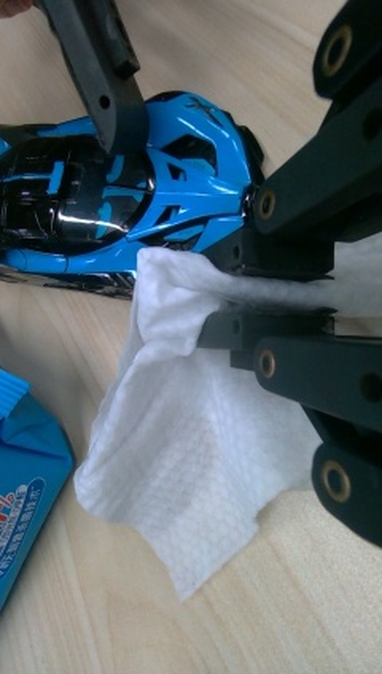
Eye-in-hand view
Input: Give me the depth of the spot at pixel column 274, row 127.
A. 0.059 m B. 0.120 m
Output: B.
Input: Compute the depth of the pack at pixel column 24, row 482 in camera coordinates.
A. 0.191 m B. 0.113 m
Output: B.
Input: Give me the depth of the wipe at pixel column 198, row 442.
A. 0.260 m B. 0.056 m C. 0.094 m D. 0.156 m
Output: C.
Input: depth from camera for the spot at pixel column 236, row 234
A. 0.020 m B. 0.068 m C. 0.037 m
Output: B.
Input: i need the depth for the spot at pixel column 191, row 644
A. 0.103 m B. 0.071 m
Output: A.
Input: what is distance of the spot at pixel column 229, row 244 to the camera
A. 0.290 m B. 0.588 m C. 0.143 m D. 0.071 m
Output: D.
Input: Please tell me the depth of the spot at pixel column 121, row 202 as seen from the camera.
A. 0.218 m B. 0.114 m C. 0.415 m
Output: B.
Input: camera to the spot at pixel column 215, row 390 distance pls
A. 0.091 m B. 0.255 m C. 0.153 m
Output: A.
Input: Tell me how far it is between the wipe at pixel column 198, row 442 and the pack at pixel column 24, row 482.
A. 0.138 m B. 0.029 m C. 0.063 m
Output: C.
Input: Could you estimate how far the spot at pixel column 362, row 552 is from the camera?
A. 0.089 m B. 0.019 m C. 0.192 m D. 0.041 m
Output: A.
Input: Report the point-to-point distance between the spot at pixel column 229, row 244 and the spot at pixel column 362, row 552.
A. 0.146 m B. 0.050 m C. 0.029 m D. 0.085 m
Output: D.
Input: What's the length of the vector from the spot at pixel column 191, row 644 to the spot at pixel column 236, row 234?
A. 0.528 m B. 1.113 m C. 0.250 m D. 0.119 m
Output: D.
